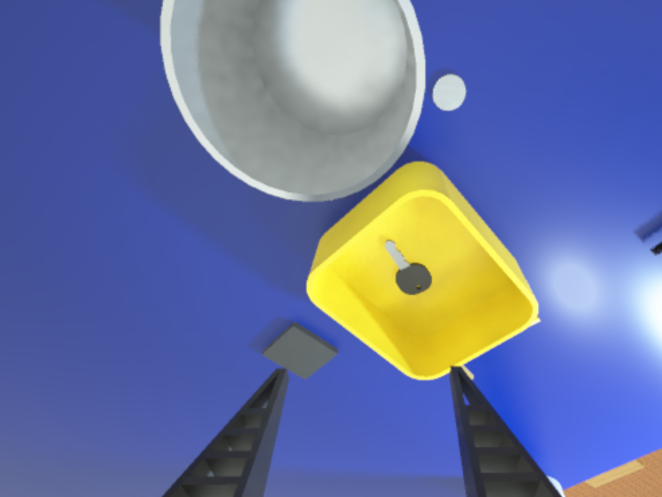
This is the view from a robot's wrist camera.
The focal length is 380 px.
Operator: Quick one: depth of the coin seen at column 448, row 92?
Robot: about 21.9 cm
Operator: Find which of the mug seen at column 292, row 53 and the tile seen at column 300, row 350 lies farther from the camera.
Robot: the tile
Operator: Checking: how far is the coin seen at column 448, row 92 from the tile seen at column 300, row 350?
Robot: about 23.5 cm
